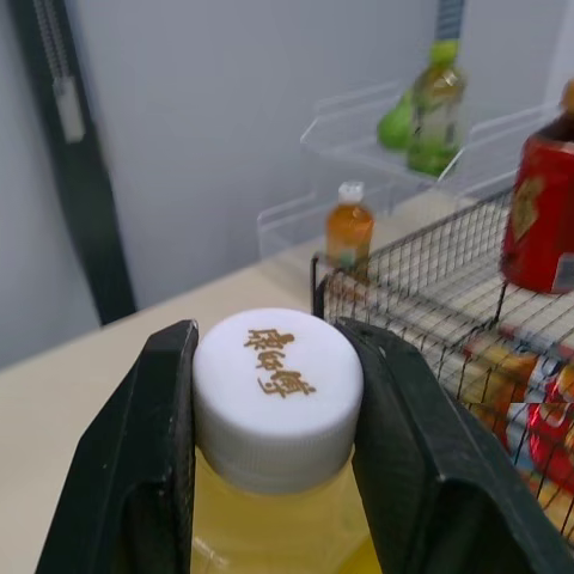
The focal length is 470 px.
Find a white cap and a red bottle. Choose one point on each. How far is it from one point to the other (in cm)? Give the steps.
White cap: at (278, 373), depth ≈ 7.9 cm
Red bottle: at (556, 218), depth ≈ 32.4 cm
Offset in the image plane ≈ 23.1 cm
Depth offset = 32.4 - 7.9 = 24.5 cm
Straight-line distance = √(offset in the image plane² + depth offset²) = √(23.1² + 24.5²) = 33.7 cm
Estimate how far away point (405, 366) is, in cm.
7.5
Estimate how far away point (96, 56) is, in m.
0.62
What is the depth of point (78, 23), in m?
0.60
